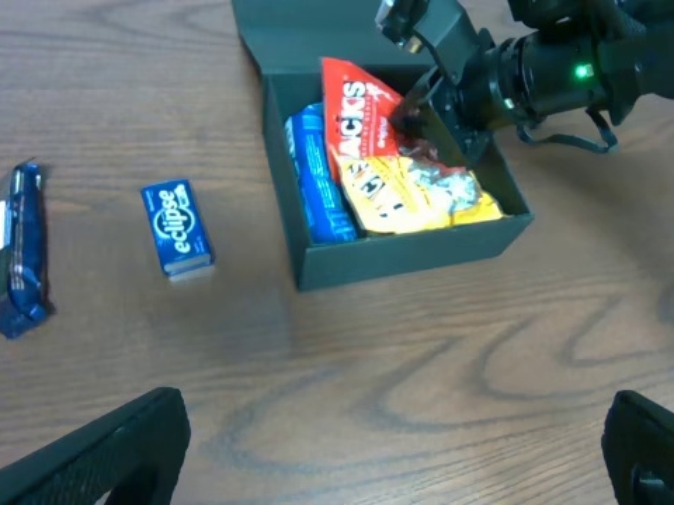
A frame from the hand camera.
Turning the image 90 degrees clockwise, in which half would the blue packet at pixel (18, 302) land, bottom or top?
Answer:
Top
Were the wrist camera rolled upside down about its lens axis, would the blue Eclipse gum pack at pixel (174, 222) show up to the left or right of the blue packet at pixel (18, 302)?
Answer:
Left
